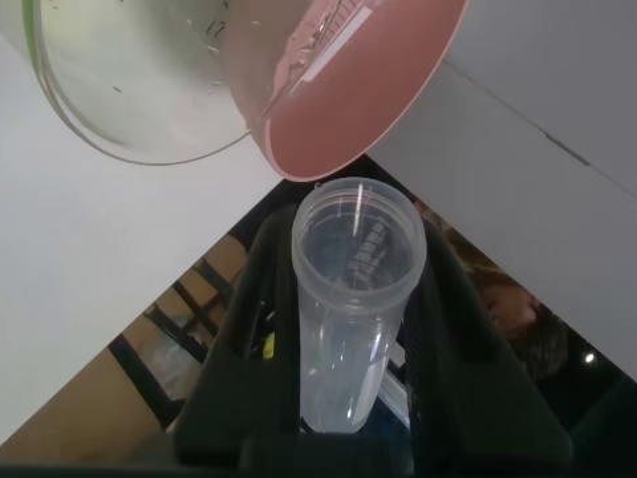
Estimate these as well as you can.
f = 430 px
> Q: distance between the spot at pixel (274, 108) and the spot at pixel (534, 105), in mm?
Close to 283 millimeters.
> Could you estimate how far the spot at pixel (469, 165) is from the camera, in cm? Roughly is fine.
55 centimeters.
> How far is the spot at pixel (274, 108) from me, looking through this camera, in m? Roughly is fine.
Roughly 0.19 meters from the viewpoint.
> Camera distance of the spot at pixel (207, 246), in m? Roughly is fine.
Estimated at 0.39 meters.
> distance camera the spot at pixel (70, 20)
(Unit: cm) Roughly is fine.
I'd say 17 centimeters.
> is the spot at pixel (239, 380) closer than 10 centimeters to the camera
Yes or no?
yes
